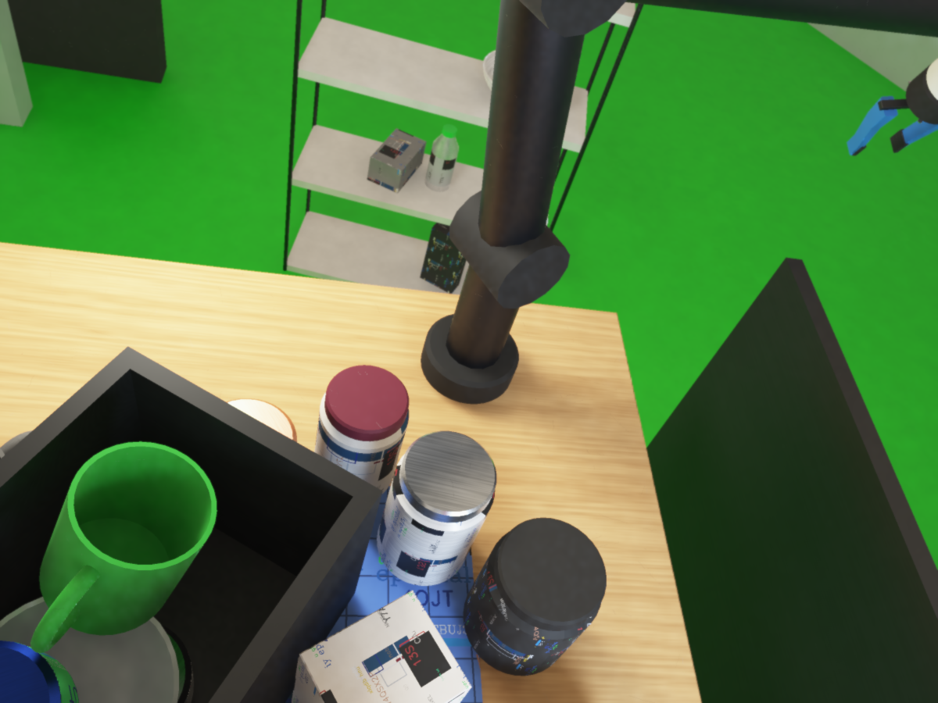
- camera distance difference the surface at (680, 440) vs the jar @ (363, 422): 46.2 cm
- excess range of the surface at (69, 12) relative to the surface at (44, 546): 152.3 cm
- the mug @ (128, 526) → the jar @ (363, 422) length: 17.6 cm
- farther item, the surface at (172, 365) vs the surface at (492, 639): the surface at (172, 365)
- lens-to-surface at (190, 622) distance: 59.2 cm
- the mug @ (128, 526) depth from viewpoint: 53.0 cm
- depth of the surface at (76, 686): 50.6 cm
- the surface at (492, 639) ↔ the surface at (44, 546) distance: 32.0 cm
